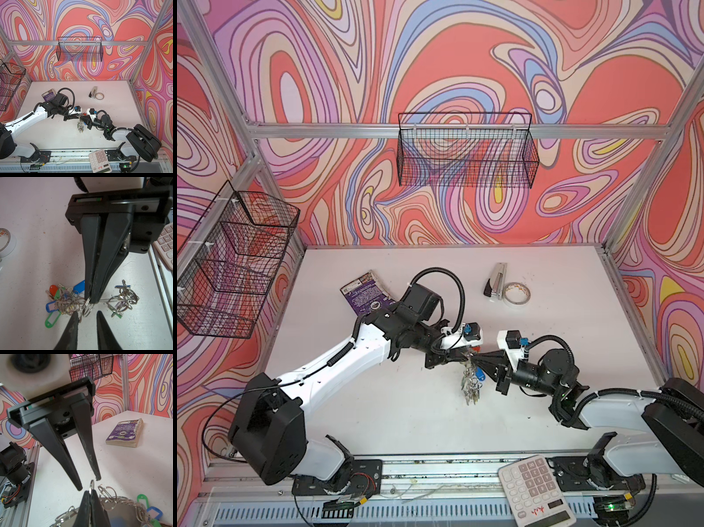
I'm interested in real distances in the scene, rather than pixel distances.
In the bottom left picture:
measured distance the point at <88, 445> to the point at <34, 471>: 41.8 cm
the point at <135, 376> range from camera: 64.1 cm
the point at <148, 502> z distance from camera: 21.9 cm
